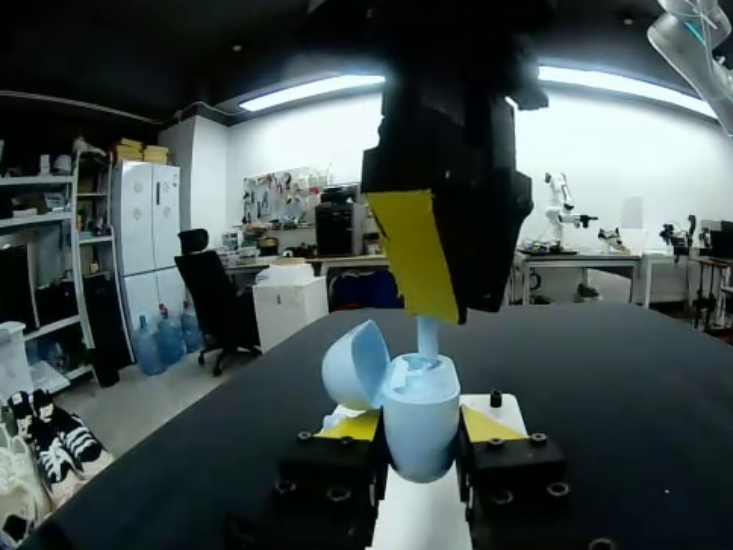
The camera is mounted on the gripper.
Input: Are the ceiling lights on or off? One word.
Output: On
Input: Find the real distance, not the image one, between pixel (632, 103) and the light blue earbud case near (420, 420). Tell me briefly.
Output: About 402 centimeters, straight-line.
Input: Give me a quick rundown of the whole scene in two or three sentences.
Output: A gripper holds a light blue earbud case with its lid open over a black table, while another black gripper with a yellow pad reaches in from above with a light blue piece at the case. Behind it is a lab or workshop with shelves, a white fridge-like cabinet, an office chair, water jugs and a pegboard of tools. There are robot arms on the right and shoes at the lower left.
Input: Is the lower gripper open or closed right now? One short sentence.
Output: It's closed around the light blue case.
Input: Can you tell how far pixel (671, 200) is from the camera? Tell me briefly.
Output: 216 centimeters or so.
Input: the light blue earbud case near (420, 420) further from lens than pixel (159, 311)
Write 1 for yes and 0 for no.
Output: 0
